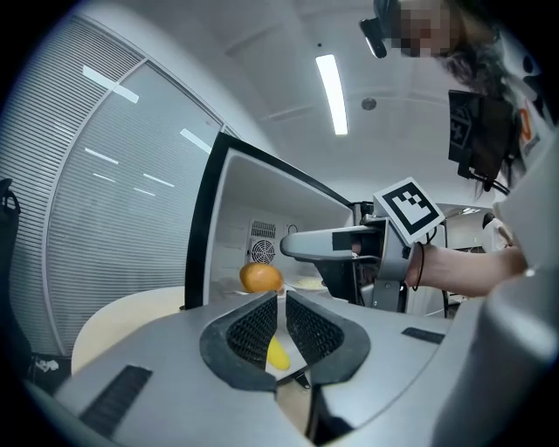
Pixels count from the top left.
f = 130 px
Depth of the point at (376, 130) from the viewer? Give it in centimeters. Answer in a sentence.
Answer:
Its depth is about 199 centimetres.
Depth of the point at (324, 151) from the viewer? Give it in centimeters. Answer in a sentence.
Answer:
Its depth is about 283 centimetres.
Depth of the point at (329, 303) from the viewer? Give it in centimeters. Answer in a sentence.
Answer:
Its depth is about 8 centimetres.
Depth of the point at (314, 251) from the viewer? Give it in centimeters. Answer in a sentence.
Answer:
Its depth is about 13 centimetres.
